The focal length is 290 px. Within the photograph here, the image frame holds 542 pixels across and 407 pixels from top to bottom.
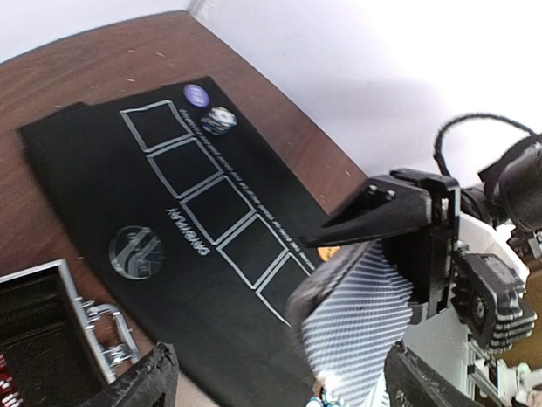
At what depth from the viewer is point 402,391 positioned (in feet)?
0.238

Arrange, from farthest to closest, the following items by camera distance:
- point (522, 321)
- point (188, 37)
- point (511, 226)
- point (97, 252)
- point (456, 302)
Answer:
1. point (188, 37)
2. point (97, 252)
3. point (511, 226)
4. point (456, 302)
5. point (522, 321)

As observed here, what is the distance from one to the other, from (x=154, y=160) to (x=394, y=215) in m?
0.319

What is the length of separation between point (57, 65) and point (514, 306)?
0.572 metres

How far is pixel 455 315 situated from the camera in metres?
0.697

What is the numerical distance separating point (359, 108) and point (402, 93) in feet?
0.384

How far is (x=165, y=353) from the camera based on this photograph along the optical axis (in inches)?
3.34

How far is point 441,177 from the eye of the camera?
0.557 ft

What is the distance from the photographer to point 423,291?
6.84 inches

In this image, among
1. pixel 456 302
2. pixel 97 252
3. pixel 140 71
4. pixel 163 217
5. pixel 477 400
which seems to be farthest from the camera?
pixel 477 400

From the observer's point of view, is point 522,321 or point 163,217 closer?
point 522,321

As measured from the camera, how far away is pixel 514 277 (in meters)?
0.104

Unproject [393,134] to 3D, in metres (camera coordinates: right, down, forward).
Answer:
(0.308, -0.178, 0.688)

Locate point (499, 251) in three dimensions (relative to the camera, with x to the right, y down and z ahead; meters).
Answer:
(0.126, 0.026, 0.127)

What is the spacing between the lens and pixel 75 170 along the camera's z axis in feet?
0.952

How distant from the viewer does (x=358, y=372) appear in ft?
0.395

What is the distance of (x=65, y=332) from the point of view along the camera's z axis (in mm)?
211

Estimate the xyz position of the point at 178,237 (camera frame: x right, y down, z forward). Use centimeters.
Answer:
(-11.3, 4.1, 34.7)

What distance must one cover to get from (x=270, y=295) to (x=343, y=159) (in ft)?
1.413

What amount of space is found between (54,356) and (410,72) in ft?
2.594

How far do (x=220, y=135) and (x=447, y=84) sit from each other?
1.726 feet

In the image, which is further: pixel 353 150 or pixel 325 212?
pixel 353 150

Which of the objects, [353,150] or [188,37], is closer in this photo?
[188,37]
